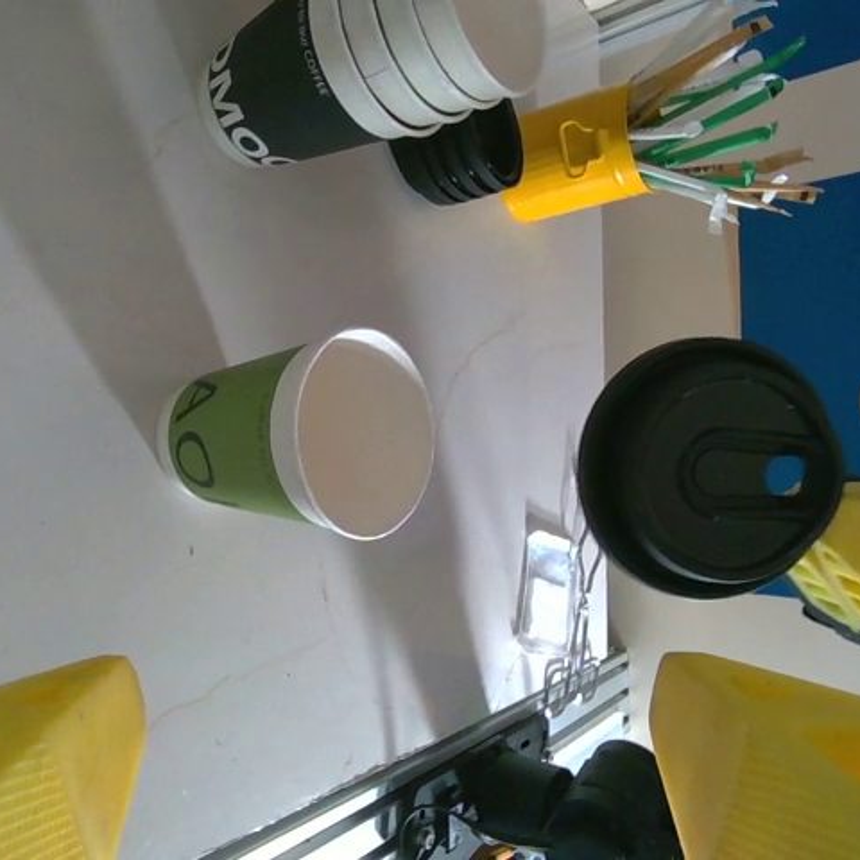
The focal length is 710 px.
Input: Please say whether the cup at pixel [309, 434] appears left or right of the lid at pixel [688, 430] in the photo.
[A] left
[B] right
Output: A
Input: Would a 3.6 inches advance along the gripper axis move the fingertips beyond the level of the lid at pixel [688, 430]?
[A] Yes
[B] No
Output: B
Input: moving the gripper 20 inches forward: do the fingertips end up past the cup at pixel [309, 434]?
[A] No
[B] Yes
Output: B
